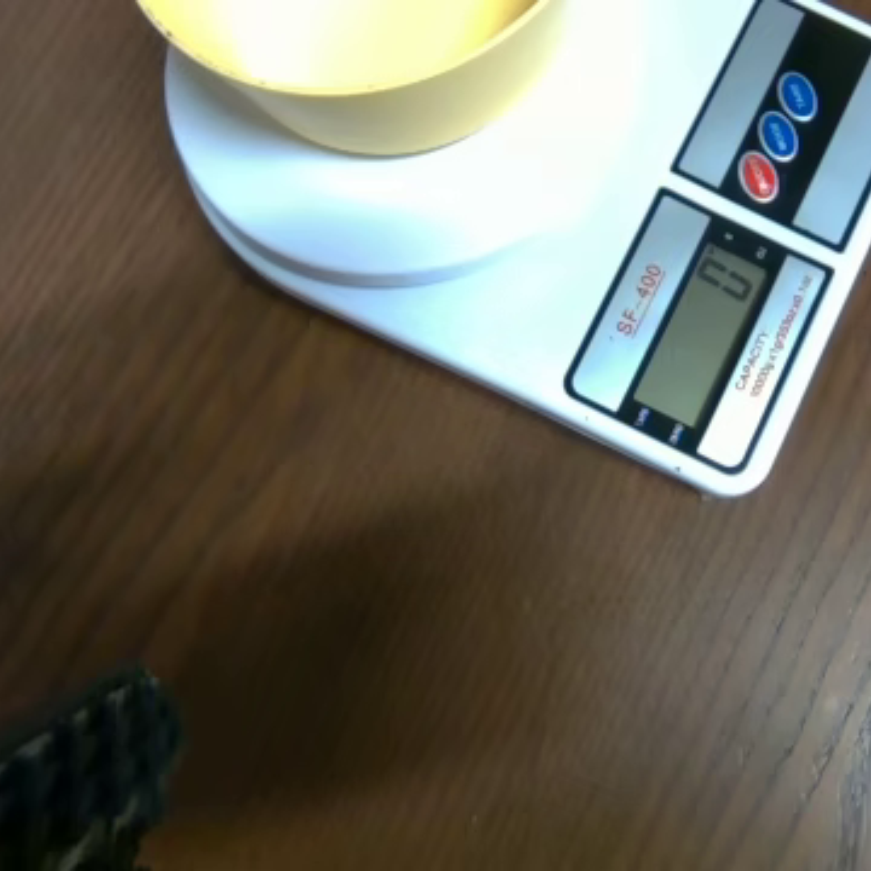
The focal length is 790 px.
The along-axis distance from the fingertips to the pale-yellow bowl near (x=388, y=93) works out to 11.9 centimeters.
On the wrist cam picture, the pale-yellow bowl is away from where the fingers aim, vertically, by 6.4 centimeters up.
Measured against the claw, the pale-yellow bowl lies left.
